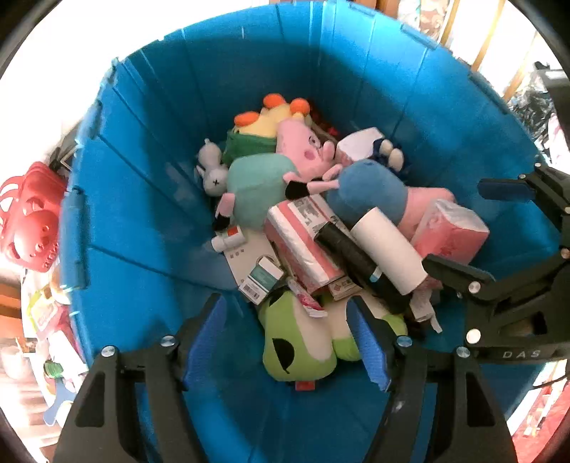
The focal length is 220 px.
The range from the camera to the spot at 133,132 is 0.169 m.
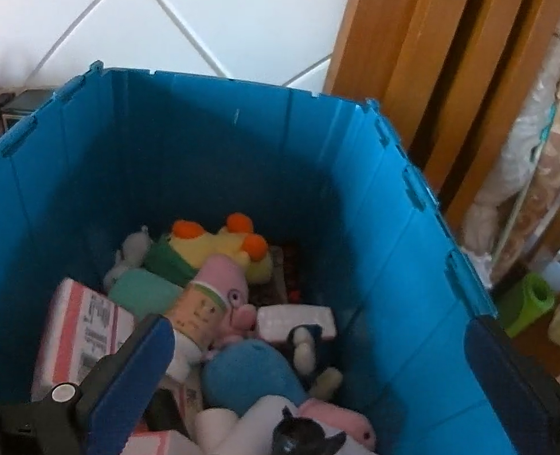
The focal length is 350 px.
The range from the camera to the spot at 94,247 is 0.436 m.
